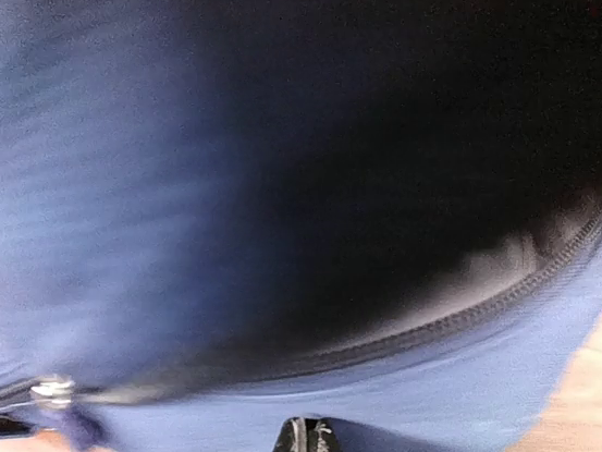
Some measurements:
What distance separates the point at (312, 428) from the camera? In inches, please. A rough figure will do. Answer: 3 inches
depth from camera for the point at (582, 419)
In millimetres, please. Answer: 129 millimetres
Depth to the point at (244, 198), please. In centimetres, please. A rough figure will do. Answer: 8 centimetres
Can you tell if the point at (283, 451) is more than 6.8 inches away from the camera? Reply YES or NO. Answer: NO
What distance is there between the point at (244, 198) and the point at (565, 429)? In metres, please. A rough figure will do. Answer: 0.18 metres
